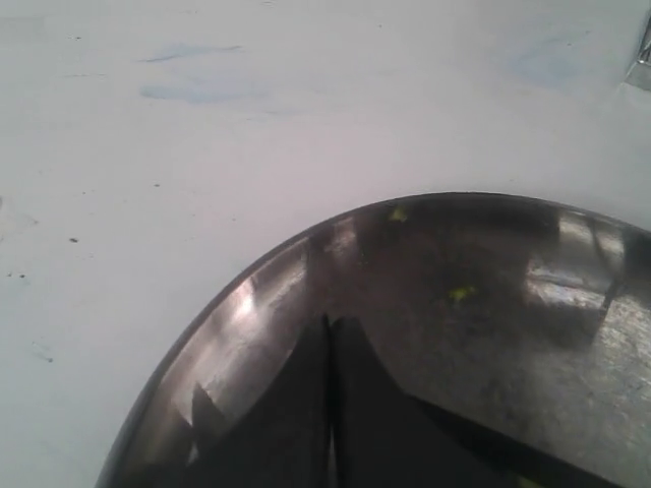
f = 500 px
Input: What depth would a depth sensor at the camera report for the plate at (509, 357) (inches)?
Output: About 6.7 in.
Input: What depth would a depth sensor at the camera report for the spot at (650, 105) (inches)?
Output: About 12.3 in.
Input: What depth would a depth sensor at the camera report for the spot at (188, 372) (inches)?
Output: About 5.7 in.
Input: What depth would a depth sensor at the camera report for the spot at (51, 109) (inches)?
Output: About 9.1 in.
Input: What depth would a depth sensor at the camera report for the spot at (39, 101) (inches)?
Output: About 9.3 in.
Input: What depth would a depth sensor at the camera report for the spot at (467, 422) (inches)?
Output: About 6.0 in.
